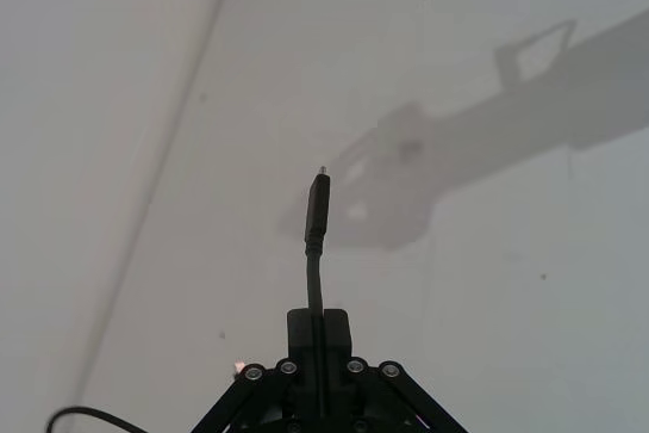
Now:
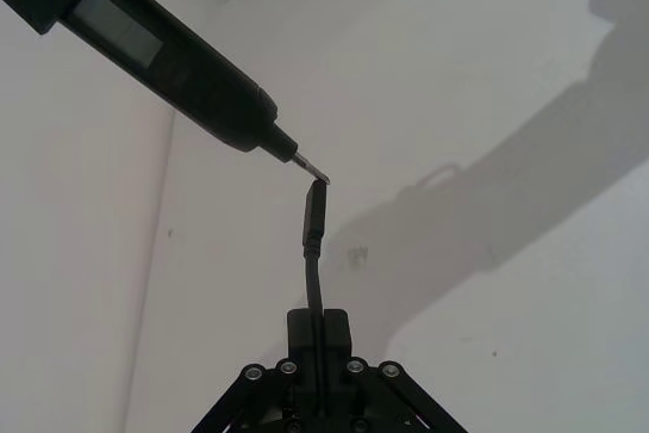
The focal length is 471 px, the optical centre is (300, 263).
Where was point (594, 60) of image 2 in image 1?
out of view
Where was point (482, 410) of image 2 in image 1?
[507, 334]
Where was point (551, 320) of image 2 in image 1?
[620, 255]
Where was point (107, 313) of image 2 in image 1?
[115, 156]
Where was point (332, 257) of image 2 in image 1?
[377, 140]
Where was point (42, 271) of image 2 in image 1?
[53, 91]
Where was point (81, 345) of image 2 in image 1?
[82, 181]
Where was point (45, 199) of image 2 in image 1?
[70, 13]
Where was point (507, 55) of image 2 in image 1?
out of view
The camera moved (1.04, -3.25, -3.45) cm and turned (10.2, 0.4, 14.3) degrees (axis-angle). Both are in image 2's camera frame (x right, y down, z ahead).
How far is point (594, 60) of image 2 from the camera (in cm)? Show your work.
Match in image 1: out of view, so can't triangulate
Depth ≈ 27.9 cm
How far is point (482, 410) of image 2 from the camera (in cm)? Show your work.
Match in image 1: (507, 334)
Lens distortion: small
Corrected for the turn = (507, 334) rotated by (-10.2, -0.4, -14.3) degrees = (532, 366)
Shift in x = 532 − 482 = 50 px
Pixels from centre = 532 − 300 = 232 px
Depth = (focal length × move right − pixels from centre × move ahead) / shift = (471 × 1.04 − 232 × (-3.45)) / 50 = (489.84 − (-800.4)) / 50 = 1290.24 / 50 = 25.8 cm
